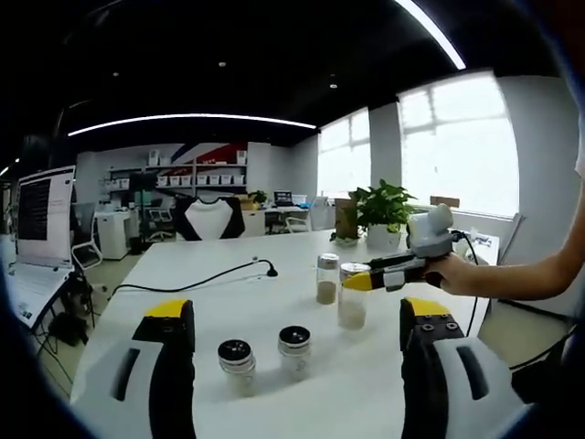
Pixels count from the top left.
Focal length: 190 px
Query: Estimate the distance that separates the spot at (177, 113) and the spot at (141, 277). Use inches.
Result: 138.4 in
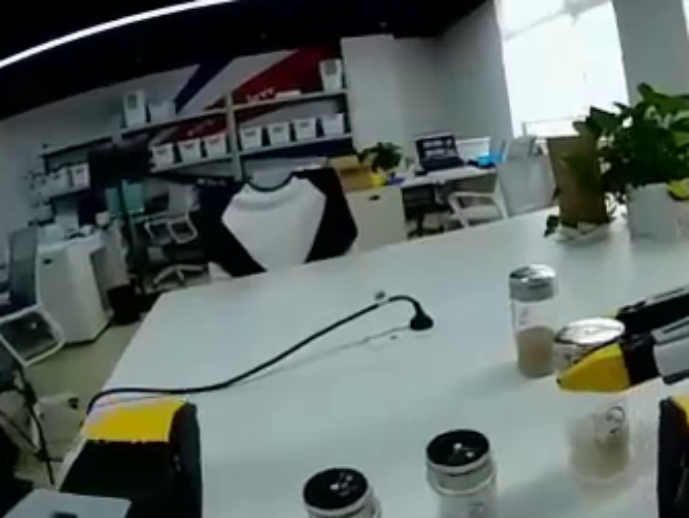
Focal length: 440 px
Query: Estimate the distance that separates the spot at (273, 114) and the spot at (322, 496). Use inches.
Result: 207.1 in
